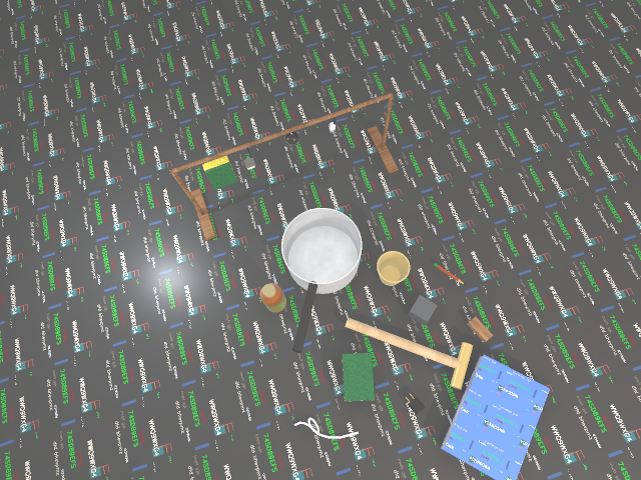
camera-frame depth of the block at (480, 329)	114.1 centimetres
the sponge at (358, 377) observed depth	109.6 centimetres
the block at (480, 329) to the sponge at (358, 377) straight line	32.9 centimetres
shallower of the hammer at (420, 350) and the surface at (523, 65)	the hammer at (420, 350)
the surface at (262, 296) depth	110.1 centimetres
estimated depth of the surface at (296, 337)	103.4 centimetres
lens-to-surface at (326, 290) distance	116.9 centimetres
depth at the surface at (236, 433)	109.9 centimetres
